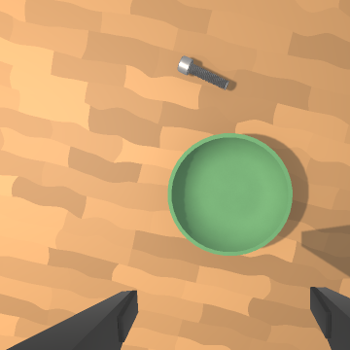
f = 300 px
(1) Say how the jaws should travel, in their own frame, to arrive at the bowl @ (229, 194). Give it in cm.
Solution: Right 0.6 centimeters, up 2.0 centimeters and forward 12.1 centimeters
